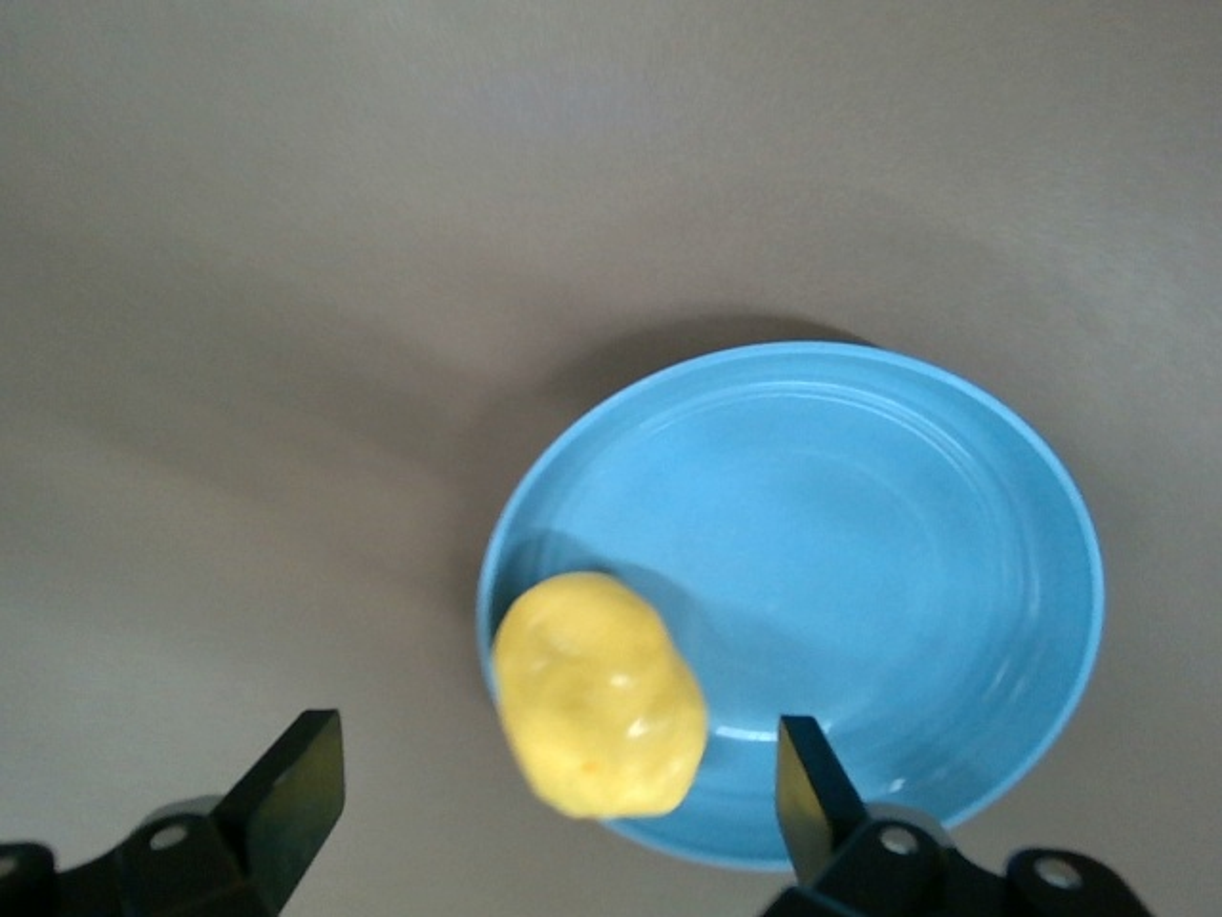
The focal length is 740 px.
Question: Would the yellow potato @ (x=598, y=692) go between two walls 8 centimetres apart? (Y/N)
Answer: Y

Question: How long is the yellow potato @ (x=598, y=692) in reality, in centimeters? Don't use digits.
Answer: Eight centimetres

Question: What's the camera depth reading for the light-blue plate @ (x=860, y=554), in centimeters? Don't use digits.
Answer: Twenty-five centimetres

